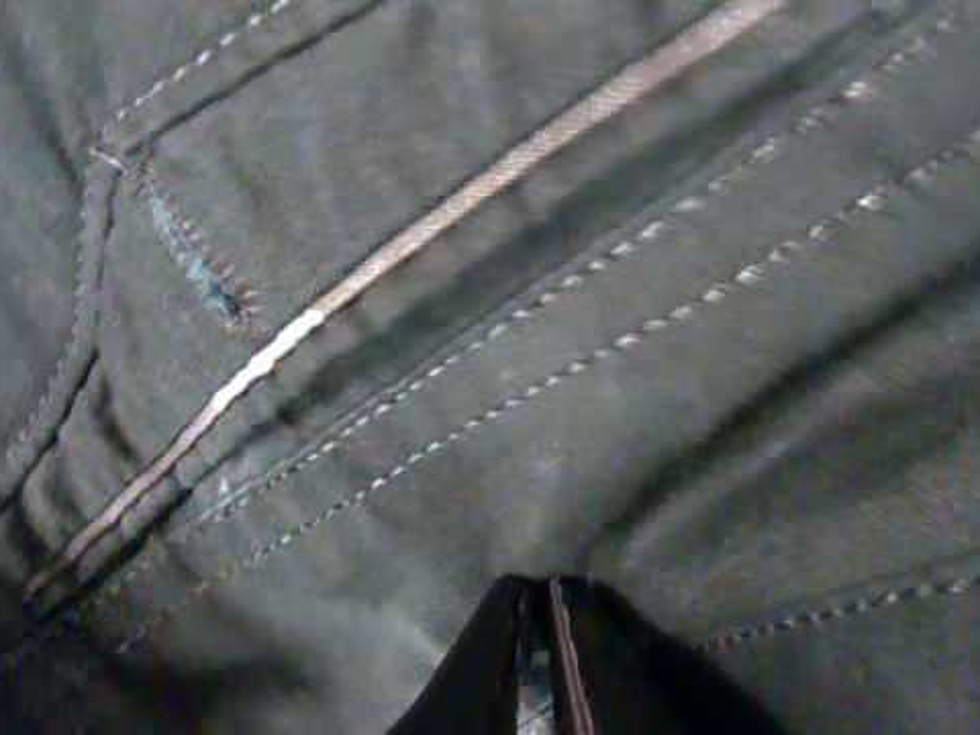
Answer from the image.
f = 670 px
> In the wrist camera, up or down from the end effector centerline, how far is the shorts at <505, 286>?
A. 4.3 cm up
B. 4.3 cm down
A
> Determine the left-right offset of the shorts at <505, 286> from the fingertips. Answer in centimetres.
0.5 cm to the left
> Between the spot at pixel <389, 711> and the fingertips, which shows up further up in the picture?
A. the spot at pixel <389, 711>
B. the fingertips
B
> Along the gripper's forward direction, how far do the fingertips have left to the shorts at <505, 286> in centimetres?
1.5 cm
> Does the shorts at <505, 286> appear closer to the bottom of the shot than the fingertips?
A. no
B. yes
A
